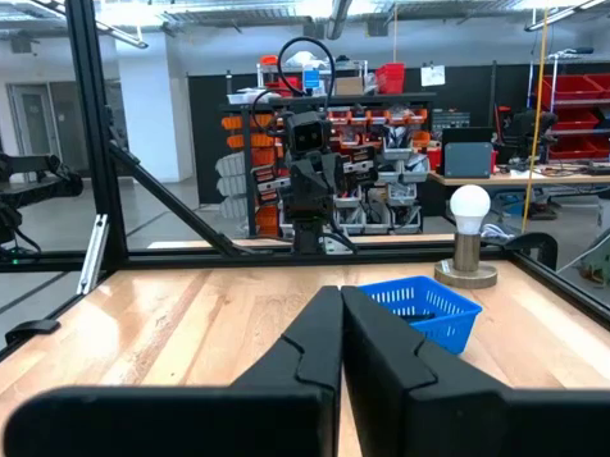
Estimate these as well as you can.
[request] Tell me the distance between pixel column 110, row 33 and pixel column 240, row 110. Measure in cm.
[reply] 287.2 centimeters
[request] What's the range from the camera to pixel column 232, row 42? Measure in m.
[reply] 4.468 meters
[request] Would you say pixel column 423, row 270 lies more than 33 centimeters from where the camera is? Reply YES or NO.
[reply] YES
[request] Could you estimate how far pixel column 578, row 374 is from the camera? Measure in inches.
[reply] 16.3 inches
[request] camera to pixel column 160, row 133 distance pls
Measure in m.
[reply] 4.709 meters
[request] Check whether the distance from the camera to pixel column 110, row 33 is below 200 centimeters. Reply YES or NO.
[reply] NO
